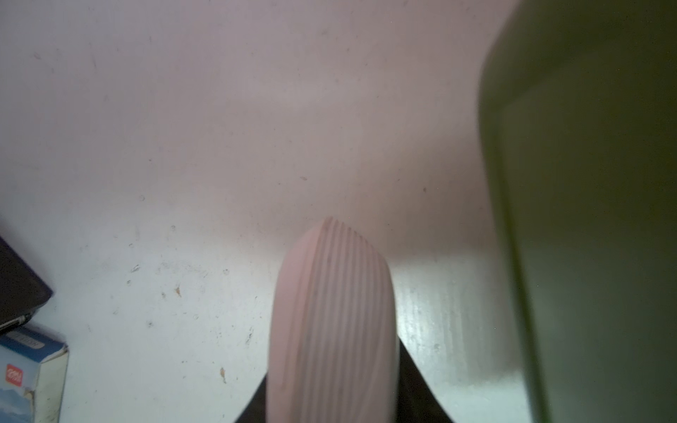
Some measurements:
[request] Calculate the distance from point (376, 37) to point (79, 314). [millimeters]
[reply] 274 millimeters
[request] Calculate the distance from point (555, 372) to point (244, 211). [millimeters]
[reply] 204 millimeters
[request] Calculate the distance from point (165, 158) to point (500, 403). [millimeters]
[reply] 253 millimeters
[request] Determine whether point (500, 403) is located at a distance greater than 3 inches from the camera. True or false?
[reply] true
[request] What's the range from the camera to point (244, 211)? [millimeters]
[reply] 150 millimeters
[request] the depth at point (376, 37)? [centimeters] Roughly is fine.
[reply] 13 centimeters
